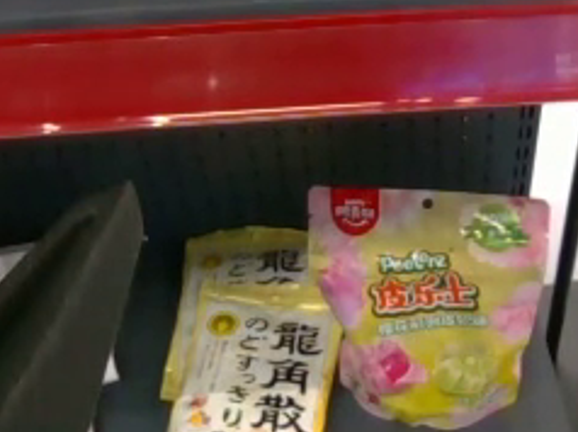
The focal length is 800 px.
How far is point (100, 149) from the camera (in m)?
0.745
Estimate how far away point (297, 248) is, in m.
0.797
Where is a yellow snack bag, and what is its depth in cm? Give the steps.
Position in the image: (253, 365)
Edge pixels: (185, 376), (326, 397)
Size in pixels = √((326 - 185)² + (397 - 376)²) = 143 px
True size ≈ 12.1 cm
Distance = focal length × true size / size in pixels = 800 × 12.1 / 143 = 67.7 cm
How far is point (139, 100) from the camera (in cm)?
31.7
